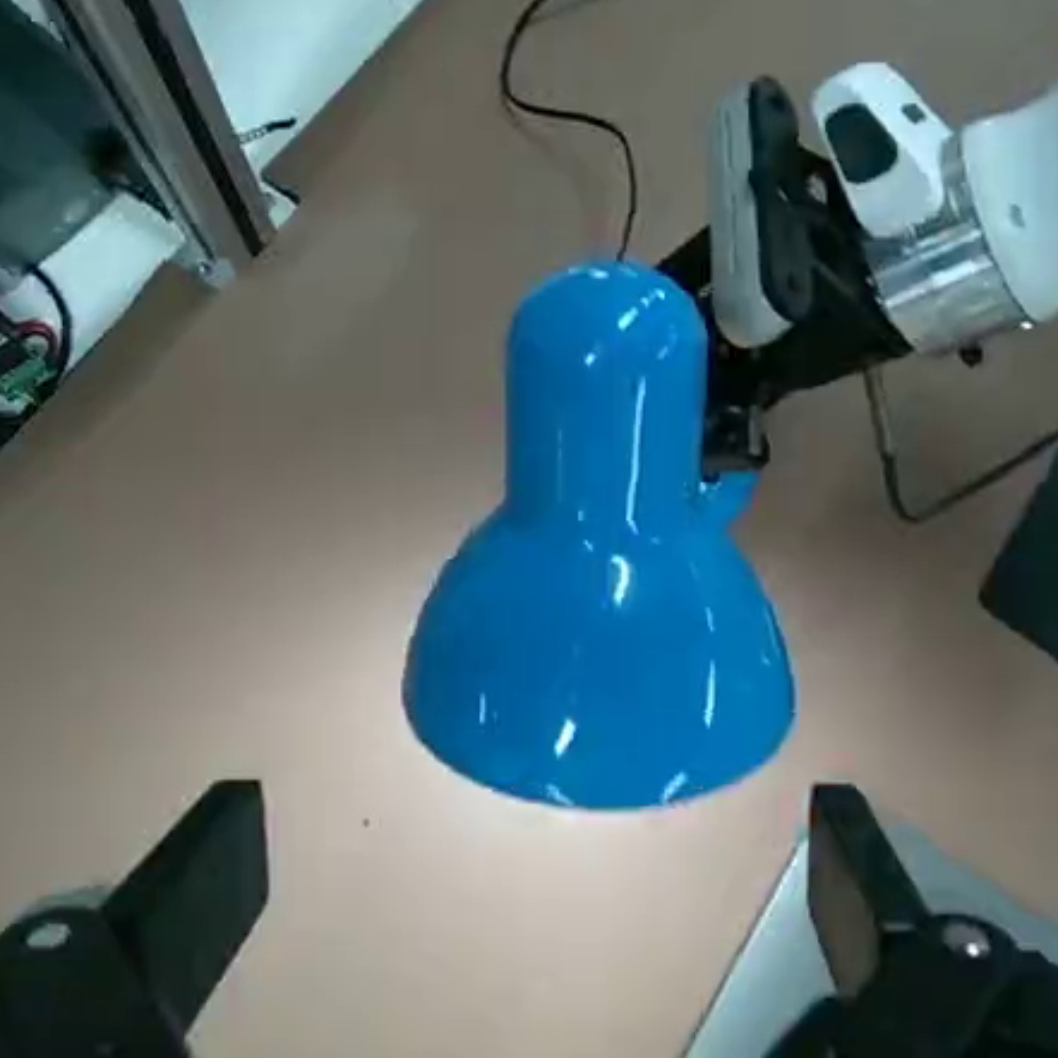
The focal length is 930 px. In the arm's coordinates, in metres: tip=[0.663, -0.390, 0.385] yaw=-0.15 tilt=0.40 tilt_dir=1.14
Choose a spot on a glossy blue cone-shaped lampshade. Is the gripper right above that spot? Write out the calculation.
Glossy blue cone-shaped lampshade: at (596, 660)
Where the gripper would land: (528, 778)
Error right in the picture ≈ 0.016 m
Error up in the picture ≈ 0.028 m
Picture right, in the arm's axes = (cos(yaw), sin(yaw)) = (cos(-0.15), sin(-0.15)) = (0.989, -0.149)
Picture up, in the arm's axes = (-sin(yaw), cos(yaw)) = (0.149, 0.989)
Move = error right × picture right + error up × picture up = 0.016 × (0.989, -0.149) + 0.028 × (0.149, 0.989) = (0.020, 0.025) m
New position = tip + move = (0.663, -0.390) + (0.020, 0.025) = (0.683, -0.365) m
Length of the move = √(0.020² + 0.025²) = 0.032 m
Lined up (within 0.02 m)? 0.032 ≥ 0.02, so no
